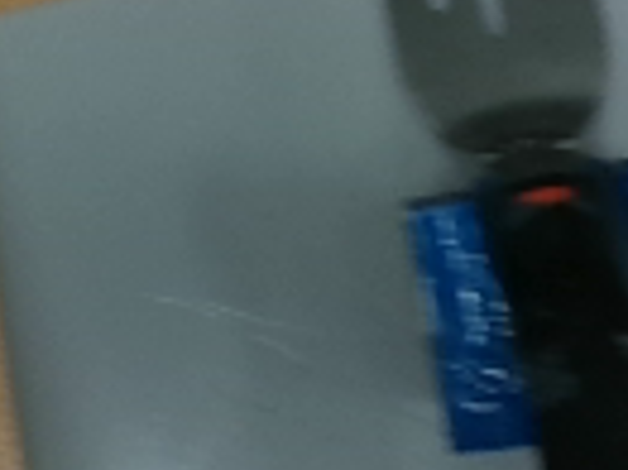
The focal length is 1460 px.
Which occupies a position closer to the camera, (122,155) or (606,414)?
(606,414)

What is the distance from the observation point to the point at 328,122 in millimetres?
297

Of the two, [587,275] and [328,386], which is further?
[328,386]

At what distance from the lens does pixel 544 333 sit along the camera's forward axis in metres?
0.237

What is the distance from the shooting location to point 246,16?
0.997 feet

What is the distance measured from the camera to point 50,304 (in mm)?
298

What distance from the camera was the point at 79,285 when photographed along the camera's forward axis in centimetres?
29.7

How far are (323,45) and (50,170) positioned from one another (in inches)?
2.45

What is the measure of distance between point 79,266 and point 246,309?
3.6 cm

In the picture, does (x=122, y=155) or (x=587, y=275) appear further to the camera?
(x=122, y=155)

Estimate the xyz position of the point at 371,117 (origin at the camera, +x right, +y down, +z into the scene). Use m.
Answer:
(0.012, -0.024, 0.296)

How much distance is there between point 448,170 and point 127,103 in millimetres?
68

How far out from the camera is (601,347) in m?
0.232

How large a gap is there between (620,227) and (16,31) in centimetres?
13.8

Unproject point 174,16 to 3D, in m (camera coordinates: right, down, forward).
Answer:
(-0.029, -0.046, 0.306)

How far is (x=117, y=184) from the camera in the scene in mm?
300

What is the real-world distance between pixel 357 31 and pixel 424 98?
0.022 metres

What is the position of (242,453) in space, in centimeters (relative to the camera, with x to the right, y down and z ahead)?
(-1.4, 4.2, 28.6)

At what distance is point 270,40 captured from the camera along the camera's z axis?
11.89 inches

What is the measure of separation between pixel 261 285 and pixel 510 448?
70 mm

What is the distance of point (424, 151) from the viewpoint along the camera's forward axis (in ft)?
0.963
